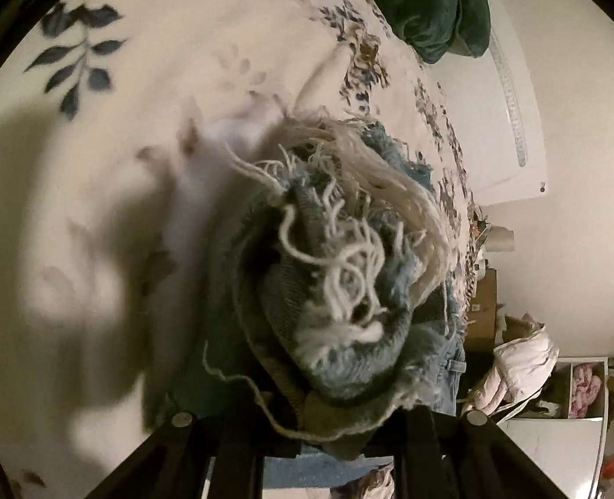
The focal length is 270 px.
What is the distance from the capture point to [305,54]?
218 mm

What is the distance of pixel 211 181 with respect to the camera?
0.146m

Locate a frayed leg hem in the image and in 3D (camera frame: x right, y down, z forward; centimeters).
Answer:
(340, 294), at (0.8, 1.1, 6.5)

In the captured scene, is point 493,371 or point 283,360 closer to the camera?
point 283,360

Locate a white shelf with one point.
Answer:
(576, 416)

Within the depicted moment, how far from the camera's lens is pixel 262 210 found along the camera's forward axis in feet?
0.295

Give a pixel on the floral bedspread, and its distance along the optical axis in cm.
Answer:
[104,197], 9.9 cm

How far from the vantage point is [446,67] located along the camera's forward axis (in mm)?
850

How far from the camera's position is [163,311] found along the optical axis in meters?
0.119

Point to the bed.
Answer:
(294,44)

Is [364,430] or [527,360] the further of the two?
[527,360]

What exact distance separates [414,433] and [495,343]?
1.938 meters

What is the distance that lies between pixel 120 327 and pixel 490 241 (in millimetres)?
1779

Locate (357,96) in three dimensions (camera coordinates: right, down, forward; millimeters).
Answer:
(59, -192, 290)

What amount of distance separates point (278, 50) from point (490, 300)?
70.59 inches

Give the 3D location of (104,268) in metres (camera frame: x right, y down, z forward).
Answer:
(-0.094, 0.006, 0.098)

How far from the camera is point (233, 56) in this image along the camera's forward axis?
0.508ft

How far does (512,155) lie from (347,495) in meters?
1.469

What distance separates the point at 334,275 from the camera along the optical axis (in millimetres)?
67

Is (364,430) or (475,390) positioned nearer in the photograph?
(364,430)

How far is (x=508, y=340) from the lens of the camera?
1.372m
